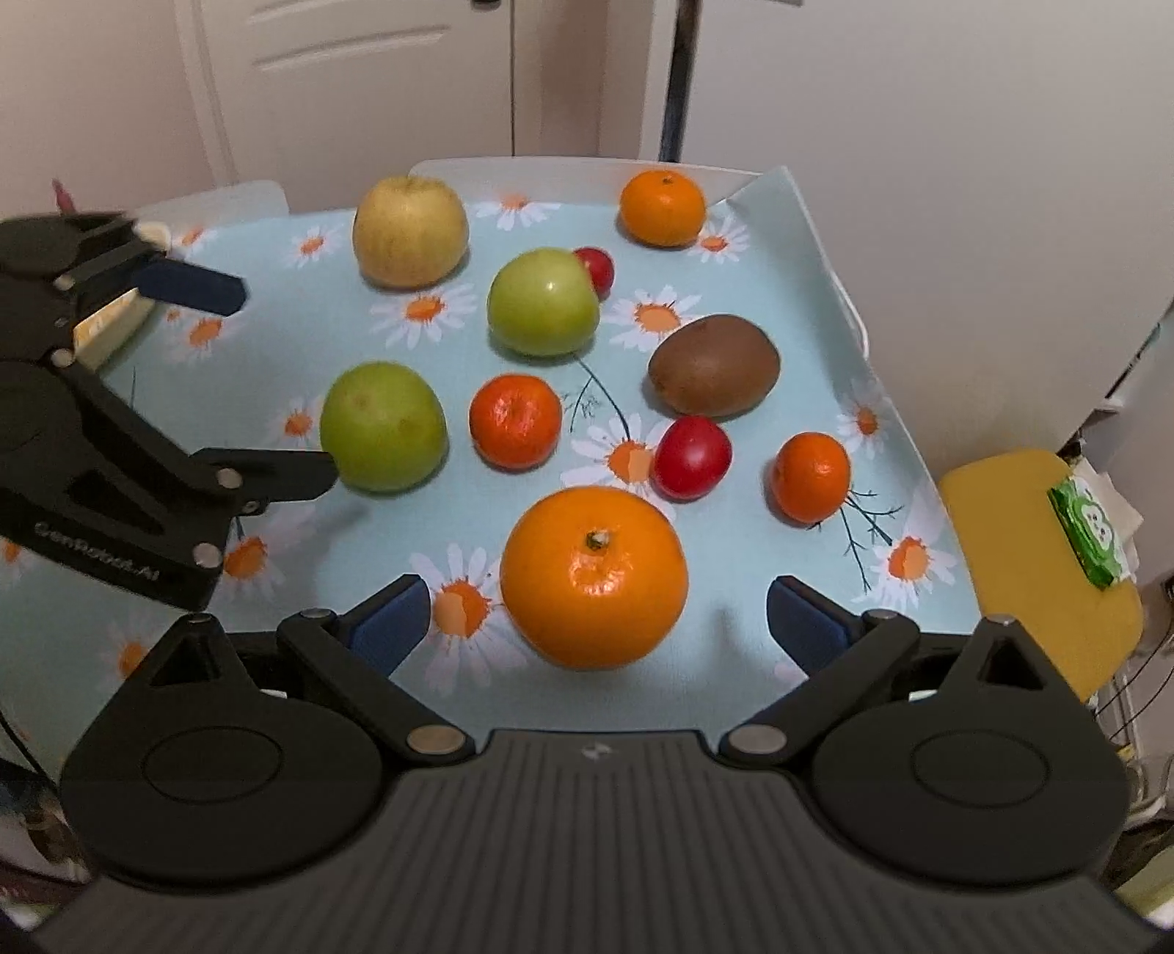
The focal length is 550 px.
Which is further into the scene, the yellow pear or the kiwi? Tell me briefly.
Probably the yellow pear.

Would the large orange make it through a 10 cm-wide passage?
yes

Which lies at a shorter distance from the camera: the yellow stool or the large orange? Answer in a sentence.
That's the large orange.

